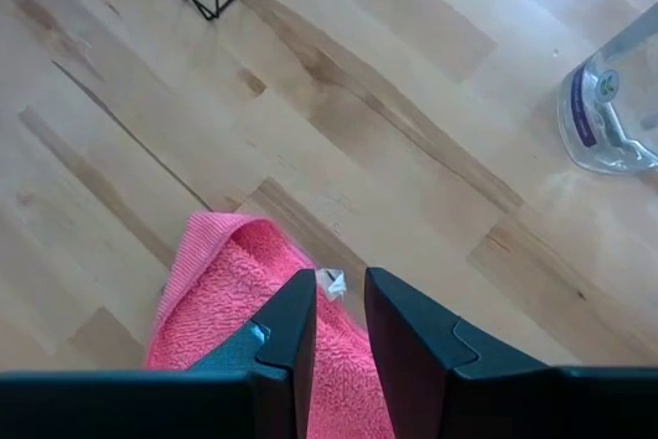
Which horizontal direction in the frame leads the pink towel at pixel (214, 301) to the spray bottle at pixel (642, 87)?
right
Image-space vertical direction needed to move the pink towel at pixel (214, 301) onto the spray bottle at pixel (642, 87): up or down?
up
